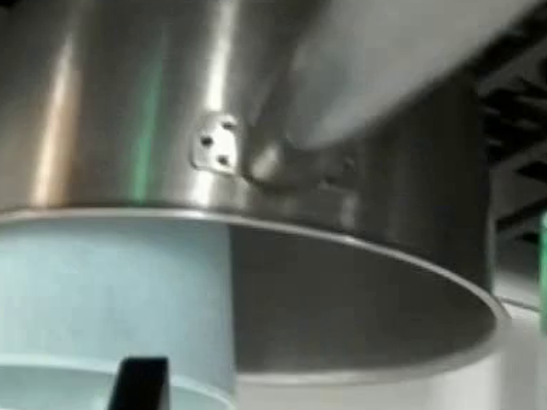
**Depth-wise, which is further back, point (491, 65) or point (105, 240)?
a: point (105, 240)
b: point (491, 65)**
b

**Quick one: depth of point (76, 38)?
a: 50 cm
b: 88 cm
c: 155 cm
d: 28 cm**
d

**Please compare point (138, 51) and point (293, 396) and say which is nearer to the camera.
a: point (138, 51)
b: point (293, 396)**
a

